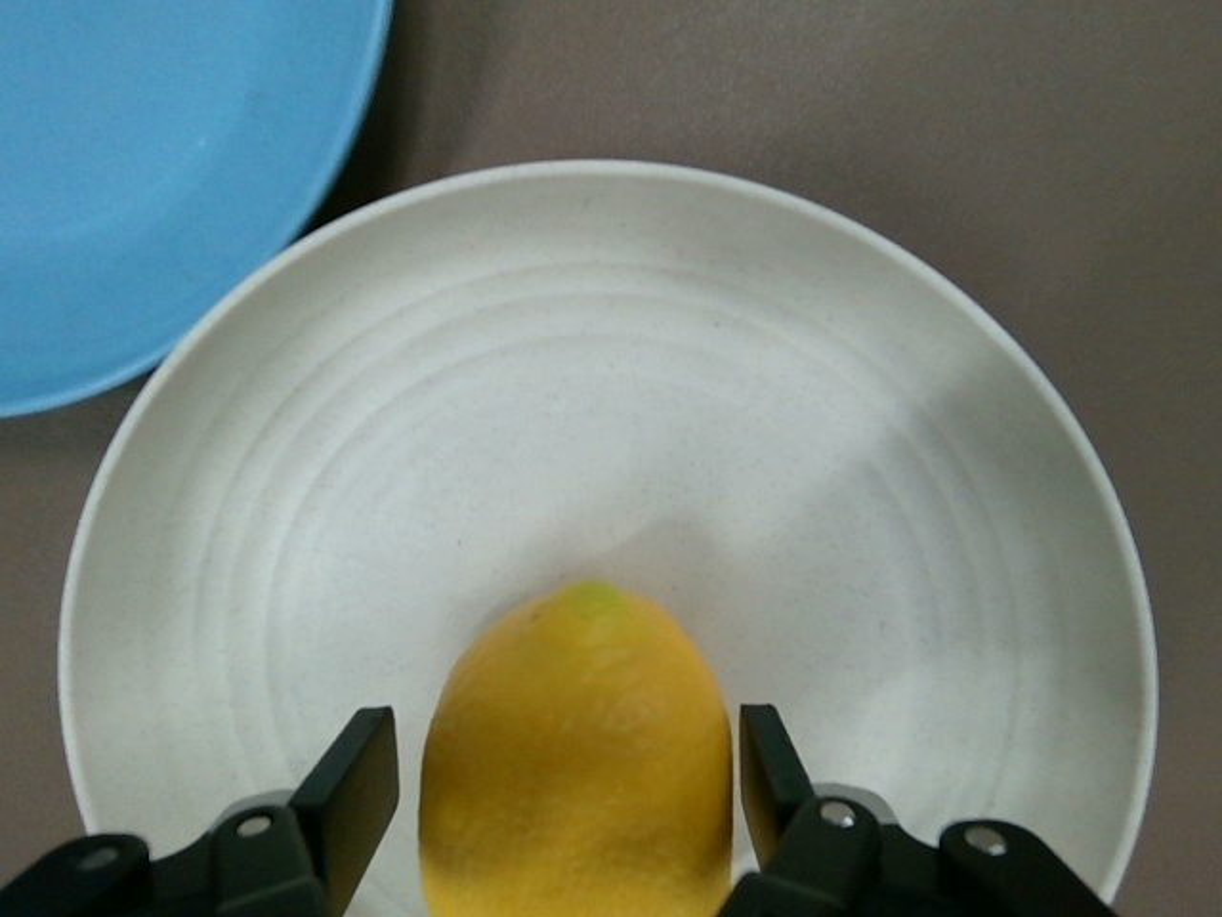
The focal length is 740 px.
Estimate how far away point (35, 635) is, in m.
0.192
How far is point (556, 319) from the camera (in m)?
0.162
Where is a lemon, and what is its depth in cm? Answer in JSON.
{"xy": [579, 772], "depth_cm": 12.8}
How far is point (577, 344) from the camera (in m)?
0.165
